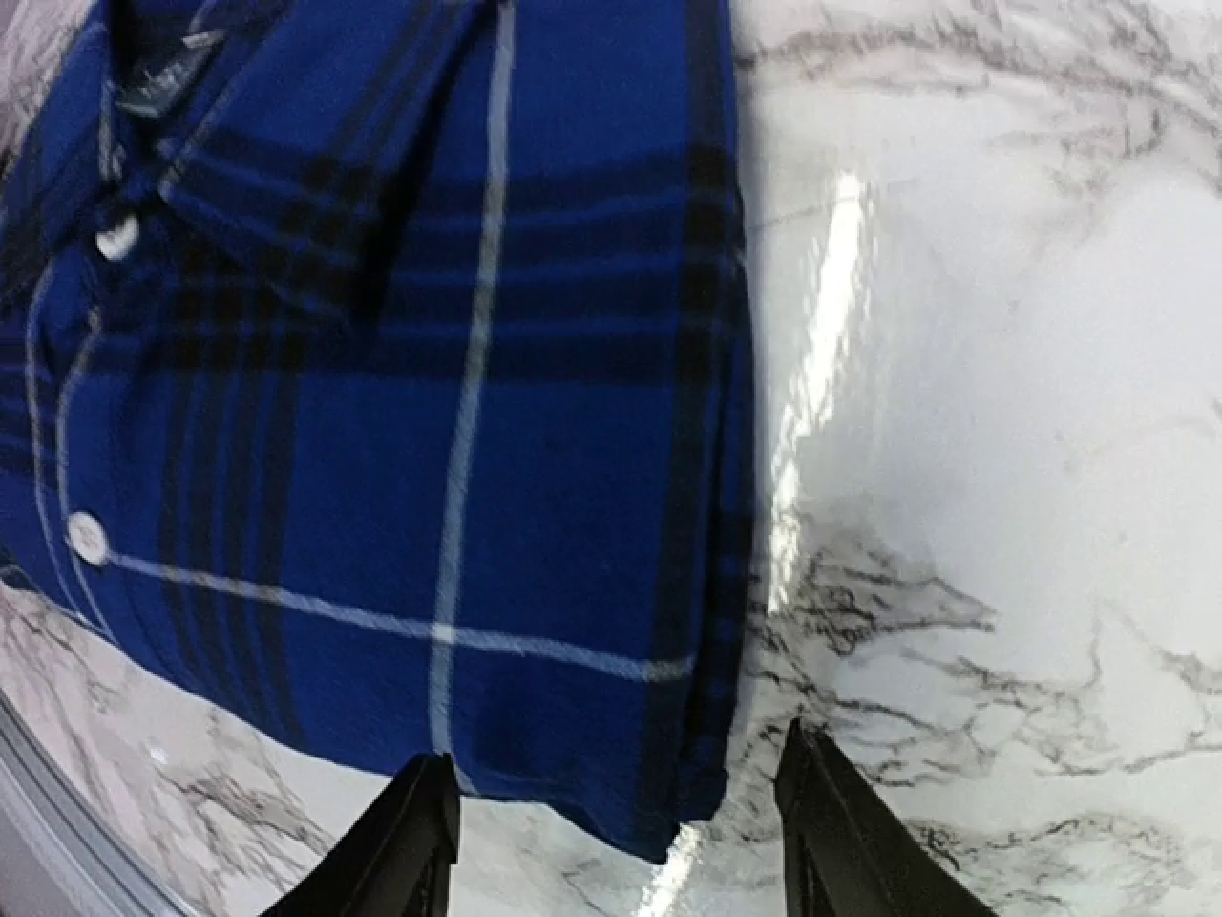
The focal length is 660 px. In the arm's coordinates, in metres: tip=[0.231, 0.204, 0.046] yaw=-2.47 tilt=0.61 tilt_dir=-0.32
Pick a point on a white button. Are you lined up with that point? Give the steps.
White button: pixel (86, 535)
Where the gripper would land if lowered vertically: (614, 773)
Gap right in the picture ≈ -0.126 m
Gap up in the picture ≈ 0.035 m
Picture right, in the arm's axes = (cos(yaw), sin(yaw)) = (cos(-2.47), sin(-2.47)) = (-0.783, -0.622)
Picture up, in the arm's axes = (-sin(yaw), cos(yaw)) = (0.622, -0.783)
Move = gap right * picture right + gap up * picture up = -0.126 * (-0.783, -0.622) + 0.035 * (0.622, -0.783) = (0.120, 0.051) m
Goal = tip + move = (0.231, 0.204) + (0.120, 0.051) = (0.351, 0.255) m
Length of the move = sqrt(0.120^2 + 0.051^2) = 0.130 m
Lined up (within 0.02 m)? 0.130 >= 0.02, so no
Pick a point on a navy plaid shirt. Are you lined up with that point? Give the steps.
Navy plaid shirt: pixel (375, 339)
Where the gripper would land if lowered vertically: (614, 773)
Gap right in the picture ≈ -0.043 m
Gap up in the picture ≈ 0.074 m
Picture right, in the arm's axes = (cos(yaw), sin(yaw)) = (cos(-2.47), sin(-2.47)) = (-0.783, -0.622)
Picture up, in the arm's axes = (-sin(yaw), cos(yaw)) = (0.622, -0.783)
Move = gap right * picture right + gap up * picture up = -0.043 * (-0.783, -0.622) + 0.074 * (0.622, -0.783) = (0.080, -0.031) m
Goal = tip + move = (0.231, 0.204) + (0.080, -0.031) = (0.311, 0.173) m
Length of the move = sqrt(0.080^2 + (-0.031)^2) = 0.086 m
Lined up (within 0.02 m)? 0.086 >= 0.02, so no
